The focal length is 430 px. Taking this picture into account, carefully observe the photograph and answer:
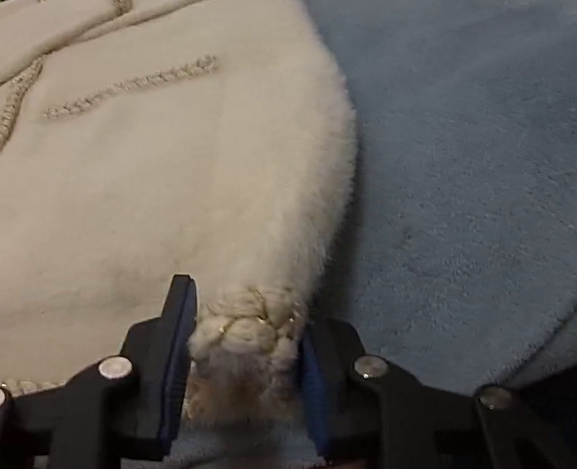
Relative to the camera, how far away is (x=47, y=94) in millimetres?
281

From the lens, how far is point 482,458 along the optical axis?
0.206 ft

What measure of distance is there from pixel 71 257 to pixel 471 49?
0.213m

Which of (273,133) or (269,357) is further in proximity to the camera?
(273,133)

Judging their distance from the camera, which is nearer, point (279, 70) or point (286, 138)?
point (286, 138)

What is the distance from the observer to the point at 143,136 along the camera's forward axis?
8.07 inches

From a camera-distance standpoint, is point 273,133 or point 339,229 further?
point 273,133

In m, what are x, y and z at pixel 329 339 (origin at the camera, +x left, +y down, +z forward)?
(-0.010, 0.024, 0.095)

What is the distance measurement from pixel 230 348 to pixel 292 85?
14.0 cm

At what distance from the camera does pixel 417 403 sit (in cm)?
7.3

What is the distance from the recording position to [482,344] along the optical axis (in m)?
0.113

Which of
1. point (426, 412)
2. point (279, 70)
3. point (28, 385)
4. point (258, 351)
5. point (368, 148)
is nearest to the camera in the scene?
point (426, 412)

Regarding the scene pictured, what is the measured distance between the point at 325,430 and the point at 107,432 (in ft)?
0.127

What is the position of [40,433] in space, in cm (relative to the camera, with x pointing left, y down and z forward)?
(4.4, 3.9, 6.3)

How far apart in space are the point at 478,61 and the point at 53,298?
217 mm

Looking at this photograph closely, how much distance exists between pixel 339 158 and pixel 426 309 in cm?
6.5

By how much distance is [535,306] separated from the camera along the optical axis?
4.47 inches

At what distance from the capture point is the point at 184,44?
10.49 inches

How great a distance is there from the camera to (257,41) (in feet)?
0.801

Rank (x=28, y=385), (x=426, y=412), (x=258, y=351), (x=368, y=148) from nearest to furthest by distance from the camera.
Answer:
1. (x=426, y=412)
2. (x=258, y=351)
3. (x=28, y=385)
4. (x=368, y=148)

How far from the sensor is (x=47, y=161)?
0.711 ft

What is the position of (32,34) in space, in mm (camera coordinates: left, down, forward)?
(291, -224, 384)

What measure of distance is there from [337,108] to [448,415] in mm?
136
